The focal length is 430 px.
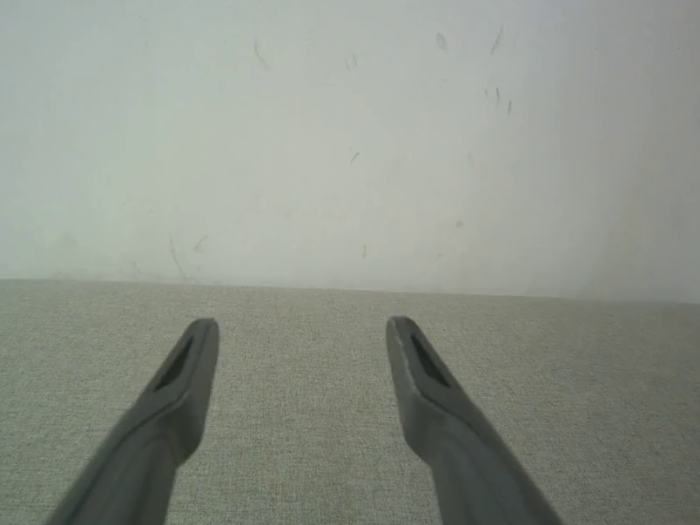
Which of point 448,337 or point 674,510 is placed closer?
point 674,510

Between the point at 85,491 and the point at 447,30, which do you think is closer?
the point at 85,491

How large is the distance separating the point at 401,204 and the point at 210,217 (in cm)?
26.0

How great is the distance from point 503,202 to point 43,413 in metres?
0.56

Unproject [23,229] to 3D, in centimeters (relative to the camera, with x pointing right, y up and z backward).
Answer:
(-45.5, 4.8, -55.9)

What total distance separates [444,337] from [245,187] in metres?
0.32

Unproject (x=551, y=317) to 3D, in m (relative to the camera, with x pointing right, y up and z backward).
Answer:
(0.213, -0.059, -0.461)

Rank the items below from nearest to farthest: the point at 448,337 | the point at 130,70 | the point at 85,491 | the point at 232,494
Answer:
the point at 85,491
the point at 232,494
the point at 448,337
the point at 130,70

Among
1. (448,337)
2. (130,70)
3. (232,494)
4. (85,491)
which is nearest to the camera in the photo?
(85,491)

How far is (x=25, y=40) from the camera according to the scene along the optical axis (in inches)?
18.14

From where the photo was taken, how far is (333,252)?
611mm

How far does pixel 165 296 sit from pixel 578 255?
56.9 centimetres

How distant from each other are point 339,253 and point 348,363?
28.9 centimetres

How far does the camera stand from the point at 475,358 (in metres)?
0.37

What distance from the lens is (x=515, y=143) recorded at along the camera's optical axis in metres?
0.56

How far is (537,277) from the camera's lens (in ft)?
2.15

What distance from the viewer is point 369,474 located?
0.24m

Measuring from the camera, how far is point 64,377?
29.5 cm

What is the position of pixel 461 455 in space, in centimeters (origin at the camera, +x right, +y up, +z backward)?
(1.8, -3.2, -6.8)

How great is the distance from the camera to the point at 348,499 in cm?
22.8

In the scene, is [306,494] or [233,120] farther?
[233,120]

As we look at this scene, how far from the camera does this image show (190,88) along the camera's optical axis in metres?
0.50

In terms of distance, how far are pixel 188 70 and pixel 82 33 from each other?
0.12m
